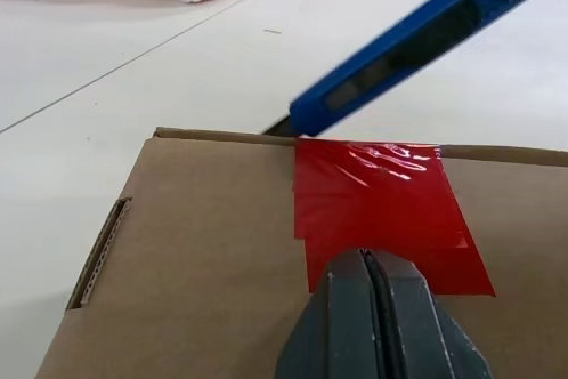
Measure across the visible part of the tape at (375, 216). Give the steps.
True size: about 4.5 cm
Endpoints: (295, 215), (464, 218)
Size in the image = sqrt((464 - 295)^2 + (218 - 215)^2) = 169 px
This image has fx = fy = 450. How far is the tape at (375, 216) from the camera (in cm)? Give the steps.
Depth = focal length * true size / size in the image = 450 * 4.5 / 169 = 12.0 cm
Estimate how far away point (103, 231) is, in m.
0.110
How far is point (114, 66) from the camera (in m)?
0.265
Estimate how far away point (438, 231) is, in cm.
11.7
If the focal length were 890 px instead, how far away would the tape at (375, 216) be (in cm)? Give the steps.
Depth = focal length * true size / size in the image = 890 * 4.5 / 169 = 23.7 cm
